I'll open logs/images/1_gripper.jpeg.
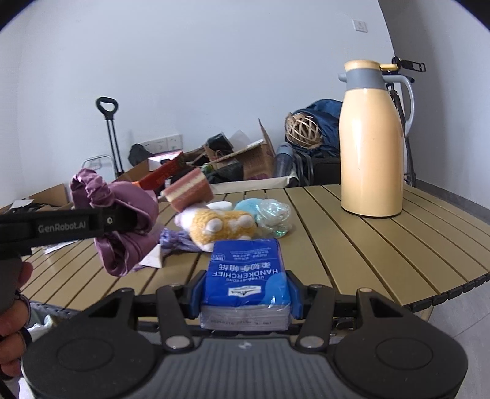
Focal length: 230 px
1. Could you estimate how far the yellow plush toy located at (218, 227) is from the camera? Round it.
0.32 m
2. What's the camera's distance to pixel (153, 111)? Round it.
1.16 m
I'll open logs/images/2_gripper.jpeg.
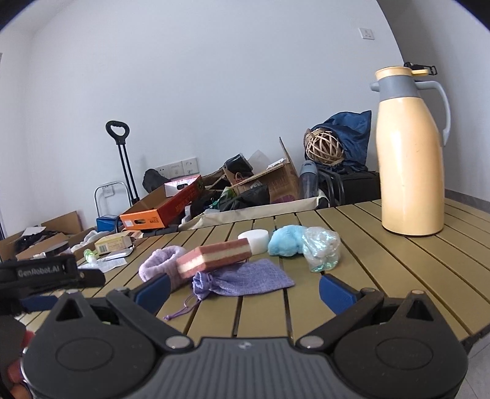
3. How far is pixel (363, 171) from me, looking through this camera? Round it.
0.86 m
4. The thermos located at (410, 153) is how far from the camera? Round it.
0.30 m
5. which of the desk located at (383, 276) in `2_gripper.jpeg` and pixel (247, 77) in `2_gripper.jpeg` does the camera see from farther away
pixel (247, 77) in `2_gripper.jpeg`
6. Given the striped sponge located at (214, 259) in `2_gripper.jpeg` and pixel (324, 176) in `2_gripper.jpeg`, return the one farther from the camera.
pixel (324, 176) in `2_gripper.jpeg`
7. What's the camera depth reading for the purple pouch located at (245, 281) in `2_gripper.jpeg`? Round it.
0.31 m
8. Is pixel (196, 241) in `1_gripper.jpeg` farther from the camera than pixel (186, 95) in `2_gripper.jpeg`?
no
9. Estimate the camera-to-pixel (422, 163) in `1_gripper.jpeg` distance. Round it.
1.68 m
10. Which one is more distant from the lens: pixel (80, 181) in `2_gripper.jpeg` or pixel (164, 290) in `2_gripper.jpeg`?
pixel (80, 181) in `2_gripper.jpeg`
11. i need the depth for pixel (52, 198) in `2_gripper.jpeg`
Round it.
1.31 m
